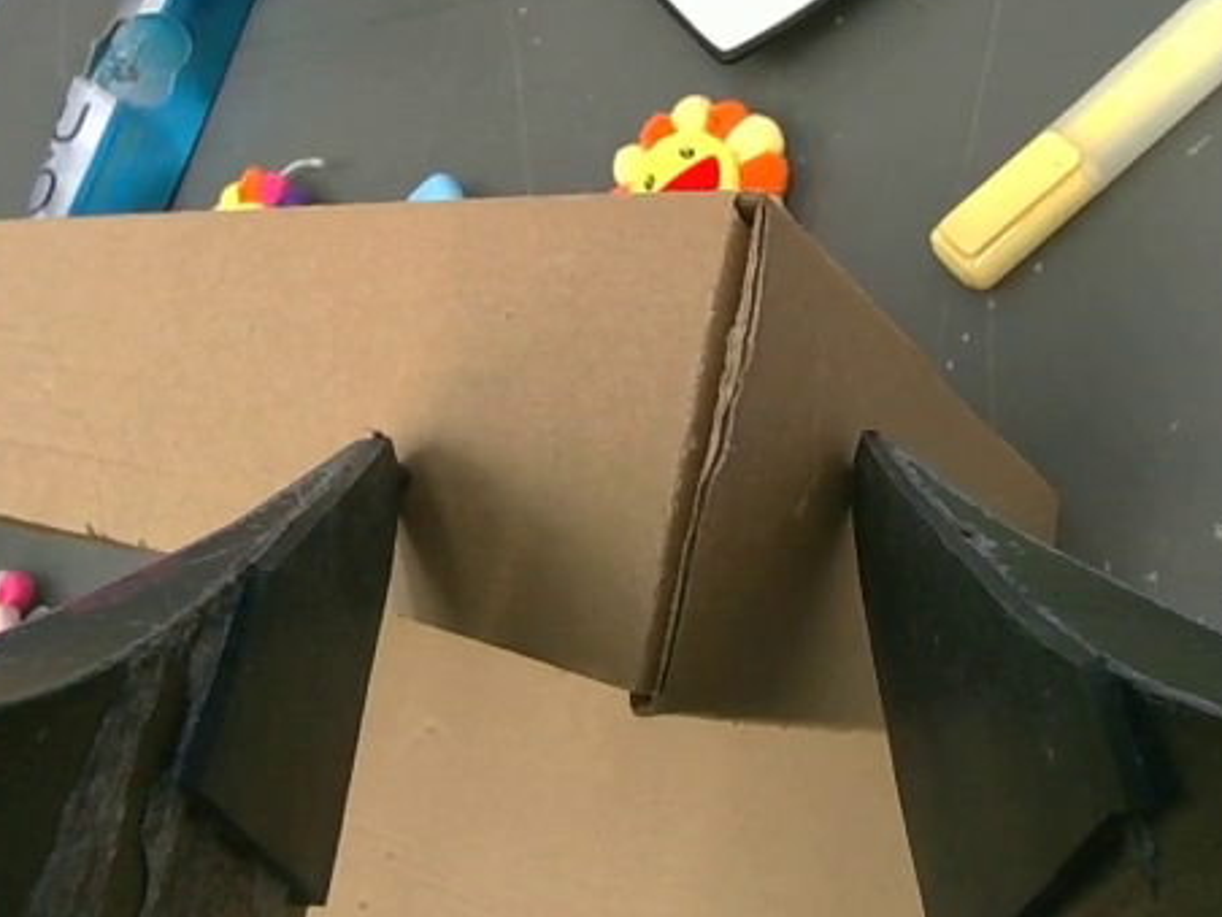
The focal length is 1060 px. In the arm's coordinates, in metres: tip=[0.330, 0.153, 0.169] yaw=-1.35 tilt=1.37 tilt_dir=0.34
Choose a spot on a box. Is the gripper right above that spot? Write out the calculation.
Box: at (623, 390)
Going straight down, the gripper lands at: (630, 464)
Offset right in the picture ≈ 0.011 m
Offset up in the picture ≈ 0.002 m
Picture right, in the arm's axes = (cos(yaw), sin(yaw)) = (cos(-1.35), sin(-1.35)) = (0.219, -0.976)
Picture up, in the arm's axes = (-sin(yaw), cos(yaw)) = (0.976, 0.219)
Move = offset right · picture right + offset up · picture up = 0.011 · (0.219, -0.976) + 0.002 · (0.976, 0.219) = (0.004, -0.010) m
Goal = tip + move = (0.330, 0.153) + (0.004, -0.010) = (0.334, 0.143) m
Length of the move = √(0.004² + (-0.010)²) = 0.011 m
Lined up (within 0.02 m)? 0.011 < 0.02, so yes
